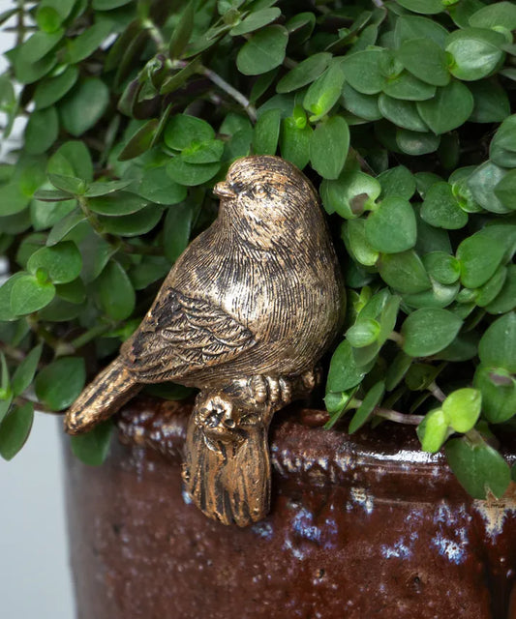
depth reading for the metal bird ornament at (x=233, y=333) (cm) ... 39
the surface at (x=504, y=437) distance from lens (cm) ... 39
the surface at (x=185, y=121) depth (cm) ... 42
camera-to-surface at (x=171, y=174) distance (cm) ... 42
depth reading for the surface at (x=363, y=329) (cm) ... 37
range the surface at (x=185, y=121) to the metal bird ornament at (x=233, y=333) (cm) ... 7
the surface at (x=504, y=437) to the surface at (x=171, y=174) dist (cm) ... 13
